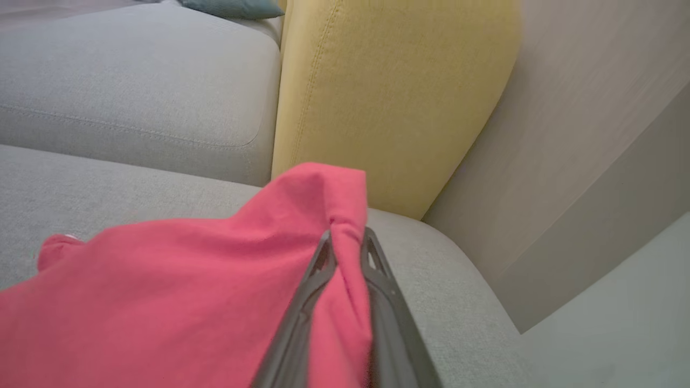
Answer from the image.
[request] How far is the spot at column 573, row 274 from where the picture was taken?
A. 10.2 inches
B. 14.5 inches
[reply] B
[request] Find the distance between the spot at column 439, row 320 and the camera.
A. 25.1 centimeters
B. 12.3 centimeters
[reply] A
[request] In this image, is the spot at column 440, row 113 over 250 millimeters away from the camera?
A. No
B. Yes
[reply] B
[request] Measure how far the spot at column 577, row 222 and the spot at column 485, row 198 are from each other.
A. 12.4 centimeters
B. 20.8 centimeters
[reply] A
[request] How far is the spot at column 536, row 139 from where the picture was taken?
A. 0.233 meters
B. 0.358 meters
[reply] B
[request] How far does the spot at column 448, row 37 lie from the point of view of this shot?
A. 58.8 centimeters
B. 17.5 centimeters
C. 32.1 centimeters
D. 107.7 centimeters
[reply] C
